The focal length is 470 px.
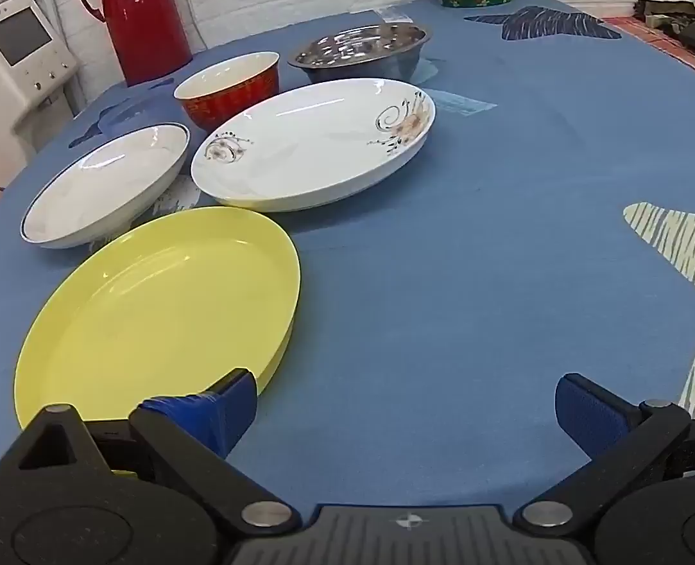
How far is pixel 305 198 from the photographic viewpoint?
26.8 centimetres

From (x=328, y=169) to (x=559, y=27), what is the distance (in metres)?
0.419

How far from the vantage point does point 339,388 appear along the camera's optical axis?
0.201 m

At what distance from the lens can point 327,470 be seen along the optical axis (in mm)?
173

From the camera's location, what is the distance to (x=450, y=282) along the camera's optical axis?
0.756 feet

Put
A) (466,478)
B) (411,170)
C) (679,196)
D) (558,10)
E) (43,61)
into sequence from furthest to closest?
1. (43,61)
2. (558,10)
3. (411,170)
4. (679,196)
5. (466,478)

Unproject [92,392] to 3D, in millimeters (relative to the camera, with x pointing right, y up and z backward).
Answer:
(-139, -60, -228)

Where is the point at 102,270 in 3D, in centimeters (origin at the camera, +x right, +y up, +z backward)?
(-16.5, 0.6, -29.3)

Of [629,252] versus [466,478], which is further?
[629,252]

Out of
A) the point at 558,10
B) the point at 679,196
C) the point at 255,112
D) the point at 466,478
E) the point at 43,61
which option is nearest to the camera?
the point at 466,478

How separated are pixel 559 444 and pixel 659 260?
0.386ft

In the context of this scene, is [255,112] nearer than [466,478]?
No

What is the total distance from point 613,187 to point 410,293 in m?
0.147

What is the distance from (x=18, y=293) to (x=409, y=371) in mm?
325

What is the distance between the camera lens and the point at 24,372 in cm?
23.0

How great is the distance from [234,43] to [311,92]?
1.780 ft

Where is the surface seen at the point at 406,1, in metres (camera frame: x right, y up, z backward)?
(0.098, 0.529, -0.791)

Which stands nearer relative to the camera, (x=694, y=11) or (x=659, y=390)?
(x=659, y=390)

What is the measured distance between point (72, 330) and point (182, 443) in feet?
0.800

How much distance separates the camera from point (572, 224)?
0.790 ft

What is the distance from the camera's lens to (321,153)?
13.99 inches

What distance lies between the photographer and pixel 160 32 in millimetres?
722

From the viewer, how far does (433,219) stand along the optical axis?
26.9cm
